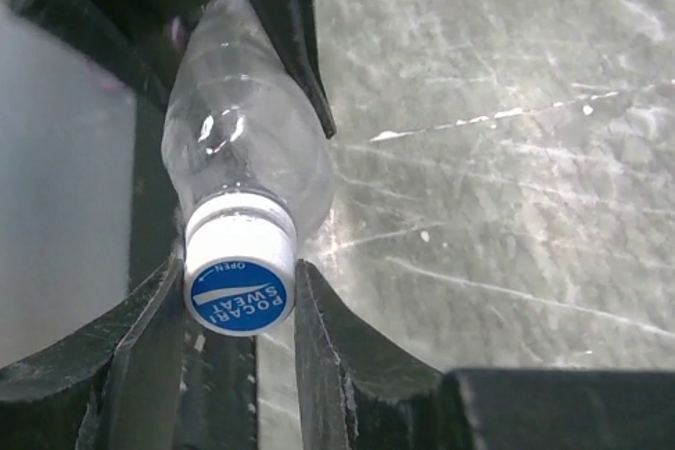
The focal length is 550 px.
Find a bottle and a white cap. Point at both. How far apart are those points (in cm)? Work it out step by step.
Bottle: pixel (246, 159), depth ≈ 16.3 cm
White cap: pixel (240, 233), depth ≈ 13.9 cm
Difference across the image ≈ 2.1 cm
Depth difference = 16.3 − 13.9 = 2.4 cm
Straight-line distance = √(difference across the image² + depth difference²) = √(2.1² + 2.4²) = 3.2 cm
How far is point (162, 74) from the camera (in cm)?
21.9
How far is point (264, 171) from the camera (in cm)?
16.3
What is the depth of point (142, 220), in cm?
49.0
